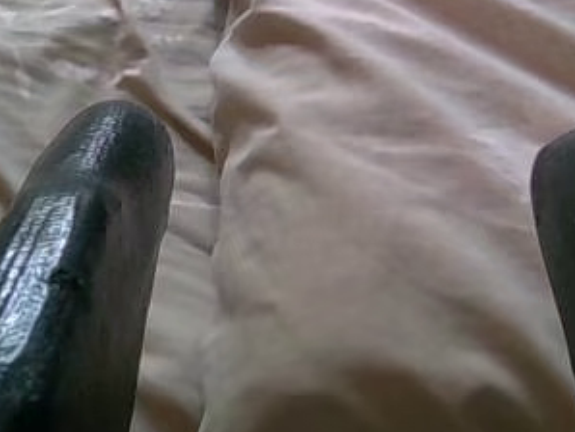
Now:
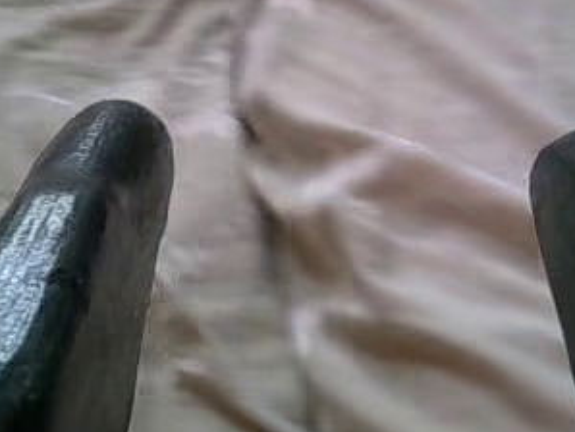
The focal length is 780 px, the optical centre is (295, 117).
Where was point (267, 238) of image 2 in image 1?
[221, 3]
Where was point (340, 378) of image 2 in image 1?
[227, 66]
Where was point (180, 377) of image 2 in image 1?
[122, 79]
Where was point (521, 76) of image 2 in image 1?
out of view
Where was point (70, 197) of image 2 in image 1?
on the gripper
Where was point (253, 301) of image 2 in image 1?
[195, 39]
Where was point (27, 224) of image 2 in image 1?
on the gripper
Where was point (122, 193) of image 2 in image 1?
on the gripper
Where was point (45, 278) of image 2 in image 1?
on the gripper
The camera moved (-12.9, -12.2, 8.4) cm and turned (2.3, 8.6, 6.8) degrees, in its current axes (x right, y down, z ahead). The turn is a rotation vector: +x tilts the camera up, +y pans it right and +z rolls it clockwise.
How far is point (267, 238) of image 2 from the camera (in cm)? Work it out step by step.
Same point in image 1: (221, 3)
Lens distortion: small
With the camera's turn undone = (221, 3) rotated by (-2.3, -8.6, -6.8) degrees = (90, 49)
Shift in y = 49 - 238 = -189 px
Pixels from centre = 49 - 117 = -68 px
Depth = (focal length * move down - pixels from centre * move ahead) / shift = (780 * (-12.2) - (-68) * 8.4) / (-189) = (-9516 - (-571.2)) / (-189) = -8944.8 / (-189) = 47.3 cm
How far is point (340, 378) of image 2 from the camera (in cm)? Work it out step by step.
Same point in image 1: (227, 66)
Lens distortion: small
With the camera's turn undone = (227, 66) rotated by (-2.3, -8.6, -6.8) degrees = (103, 112)
Shift in y = 112 - 378 = -266 px
Pixels from centre = 112 - 117 = -5 px
Depth = (focal length * move down - pixels from centre * move ahead) / shift = (780 * (-12.2) - (-5) * 8.4) / (-266) = (-9516 - (-42)) / (-266) = -9474 / (-266) = 35.6 cm
